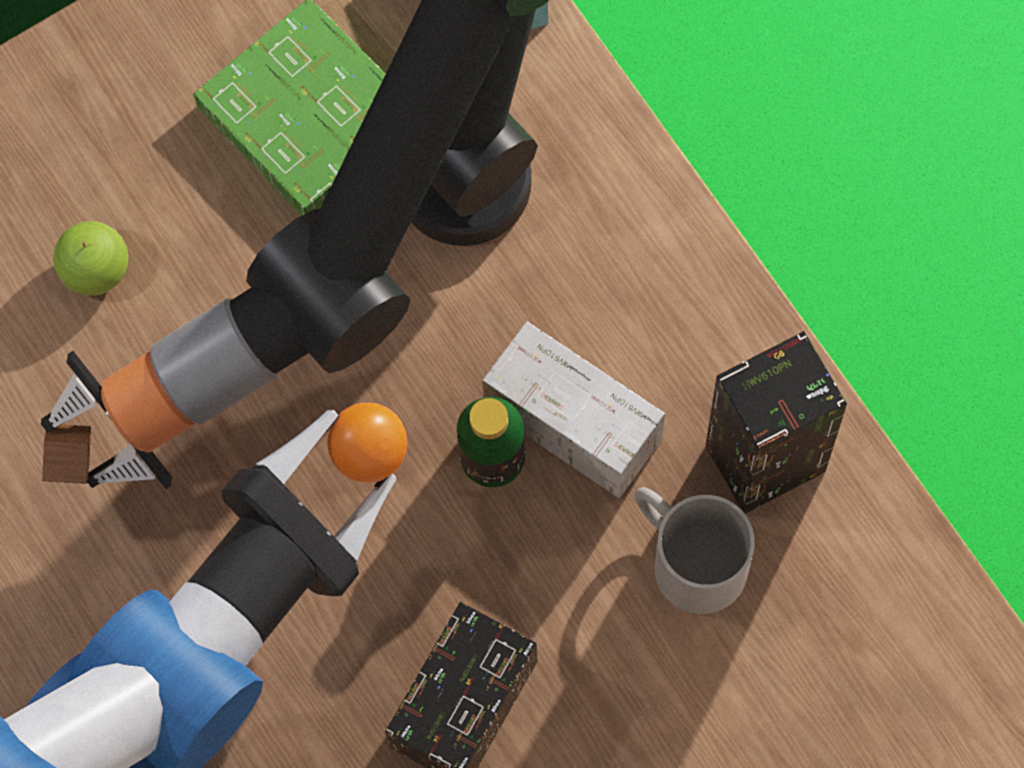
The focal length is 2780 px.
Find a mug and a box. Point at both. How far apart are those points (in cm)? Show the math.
Mug: at (699, 550), depth ≈ 227.9 cm
Box: at (462, 692), depth ≈ 217.8 cm
Difference across the image ≈ 21.9 cm
Depth difference = 227.9 - 217.8 = 10.1 cm
Distance = √(difference across the image² + depth difference²) = √(21.9² + 10.1²) = 24.1 cm
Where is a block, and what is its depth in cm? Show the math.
Location: (67, 454)
Edge pixels: (64, 482), (68, 425)
Size in pixels = √((68 - 64)² + (482 - 425)²) = 57 px
True size ≈ 4.6 cm
Depth = focal length × true size / size in pixels = 2780 × 4.6 / 57 = 224.4 cm
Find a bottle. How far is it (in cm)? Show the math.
Location: (491, 441)
Edge pixels: (458, 445), (523, 438)
Size in pixels = √((523 - 458)² + (445 - 438)²) = 65 px
True size ≈ 5.3 cm
Depth = focal length × true size / size in pixels = 2780 × 5.3 / 65 = 226.7 cm
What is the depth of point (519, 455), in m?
2.26
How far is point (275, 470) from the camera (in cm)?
214.3
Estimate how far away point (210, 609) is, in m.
2.09
